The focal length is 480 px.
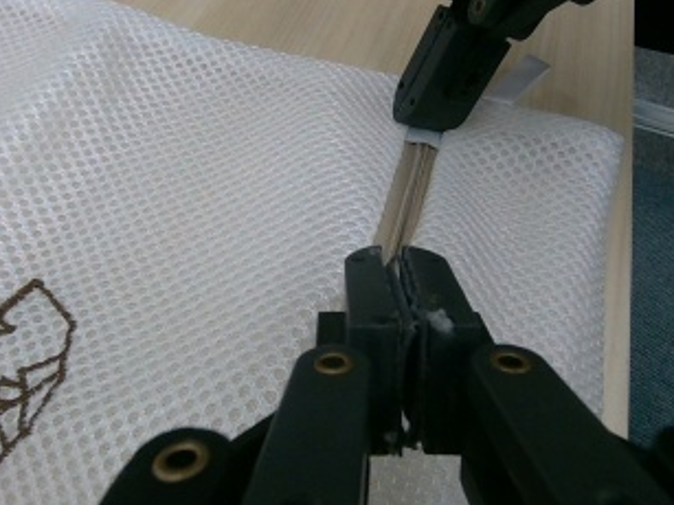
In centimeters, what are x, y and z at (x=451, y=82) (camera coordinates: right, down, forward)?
(3.9, -5.8, 16.1)

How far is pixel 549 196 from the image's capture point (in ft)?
0.538

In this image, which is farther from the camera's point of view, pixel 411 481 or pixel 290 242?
pixel 290 242

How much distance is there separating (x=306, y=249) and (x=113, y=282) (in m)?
0.059

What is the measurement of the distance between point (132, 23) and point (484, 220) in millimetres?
158

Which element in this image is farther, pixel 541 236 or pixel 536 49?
pixel 536 49

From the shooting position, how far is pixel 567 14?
0.742ft

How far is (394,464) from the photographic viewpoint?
0.102 meters

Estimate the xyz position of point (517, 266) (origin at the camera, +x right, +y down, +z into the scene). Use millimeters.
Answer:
(58, 5, 151)

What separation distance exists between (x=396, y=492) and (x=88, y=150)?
0.479 ft

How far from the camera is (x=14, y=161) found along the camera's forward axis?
160mm

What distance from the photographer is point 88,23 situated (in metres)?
0.191

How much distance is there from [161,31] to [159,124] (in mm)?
47

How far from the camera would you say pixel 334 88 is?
18.9 cm

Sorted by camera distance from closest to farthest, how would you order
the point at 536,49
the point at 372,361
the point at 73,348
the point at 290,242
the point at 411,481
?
1. the point at 372,361
2. the point at 411,481
3. the point at 73,348
4. the point at 290,242
5. the point at 536,49

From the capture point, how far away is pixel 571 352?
139 mm

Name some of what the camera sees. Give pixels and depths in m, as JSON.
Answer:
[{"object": "brown line drawing", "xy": [23, 391], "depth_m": 0.128}, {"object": "zipper", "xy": [416, 187], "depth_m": 0.167}]

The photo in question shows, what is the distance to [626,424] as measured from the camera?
13.5 centimetres
